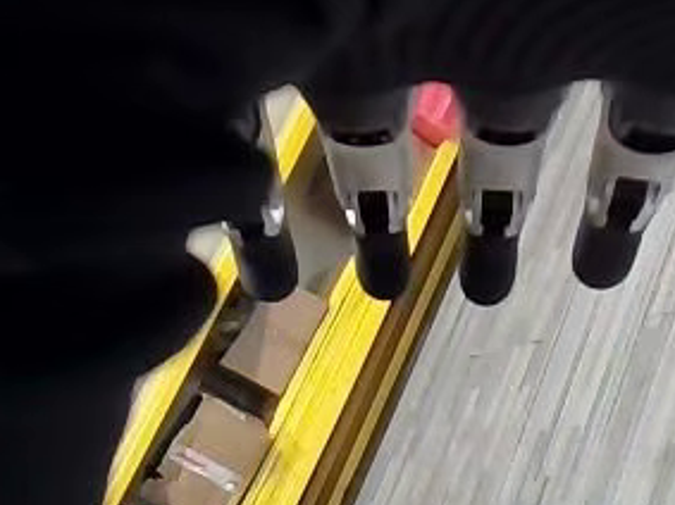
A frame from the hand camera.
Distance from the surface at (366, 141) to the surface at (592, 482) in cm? 111.1 cm
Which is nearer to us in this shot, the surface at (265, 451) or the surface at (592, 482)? The surface at (592, 482)
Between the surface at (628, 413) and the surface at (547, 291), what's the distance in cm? 48.8 cm
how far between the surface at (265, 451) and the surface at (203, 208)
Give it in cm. 174.6 cm
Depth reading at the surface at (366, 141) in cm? 13.9 cm
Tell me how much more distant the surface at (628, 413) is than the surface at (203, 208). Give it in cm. 104.7 cm
